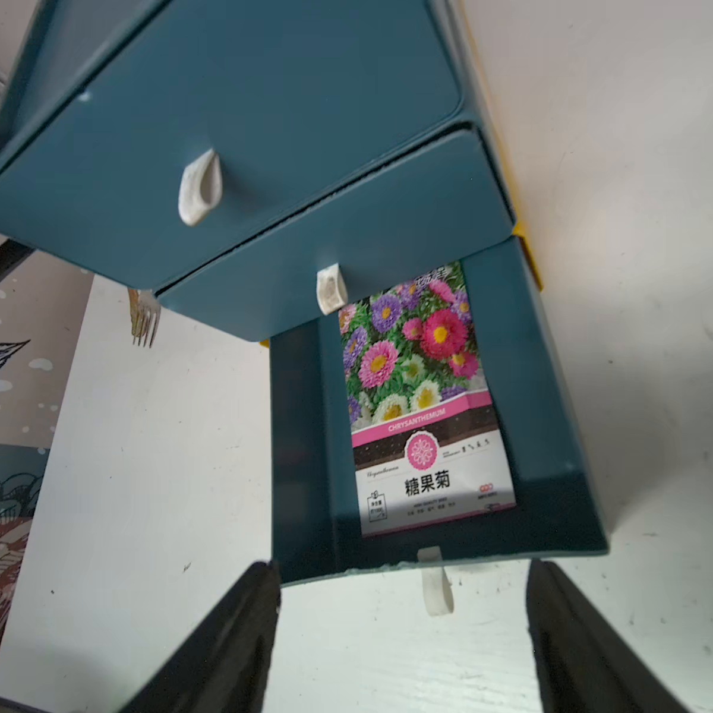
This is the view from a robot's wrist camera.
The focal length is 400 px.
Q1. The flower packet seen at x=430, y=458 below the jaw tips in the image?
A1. nope

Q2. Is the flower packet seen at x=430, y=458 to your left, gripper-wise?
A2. nope

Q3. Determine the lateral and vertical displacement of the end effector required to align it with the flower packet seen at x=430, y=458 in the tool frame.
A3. 2.0 cm right, then 8.8 cm down

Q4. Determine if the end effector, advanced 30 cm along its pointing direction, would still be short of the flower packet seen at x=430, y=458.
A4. nope

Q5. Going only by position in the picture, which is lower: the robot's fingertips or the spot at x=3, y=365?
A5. the robot's fingertips

